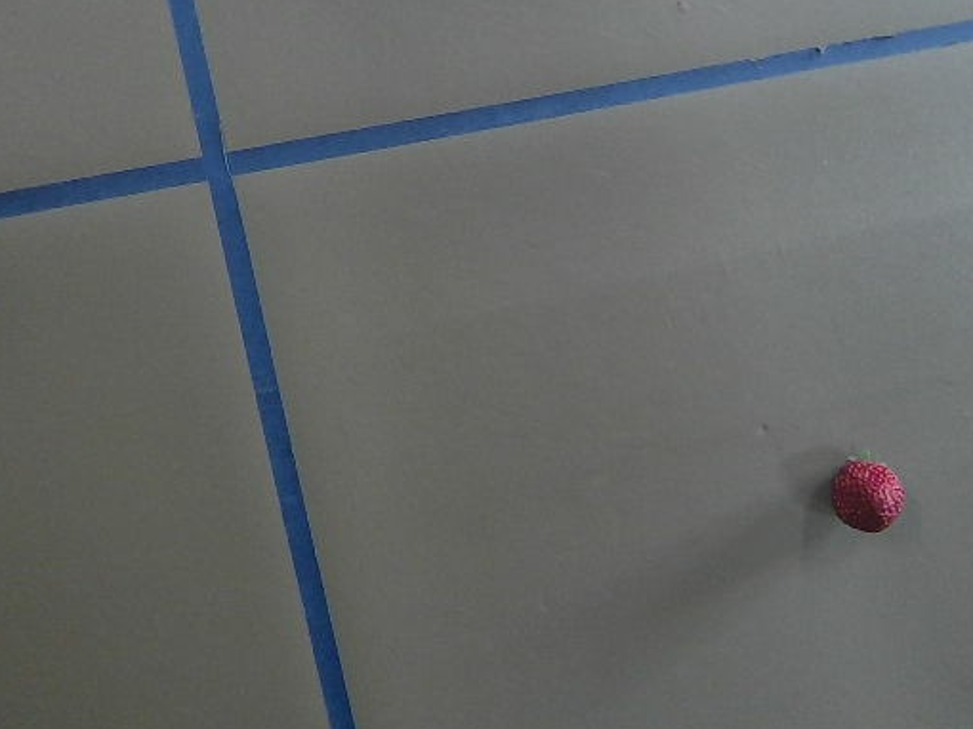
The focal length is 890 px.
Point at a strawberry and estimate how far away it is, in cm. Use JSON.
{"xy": [867, 491], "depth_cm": 37.6}
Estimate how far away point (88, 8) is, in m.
0.351
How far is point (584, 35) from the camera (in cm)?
38.3
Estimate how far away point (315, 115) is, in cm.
36.6
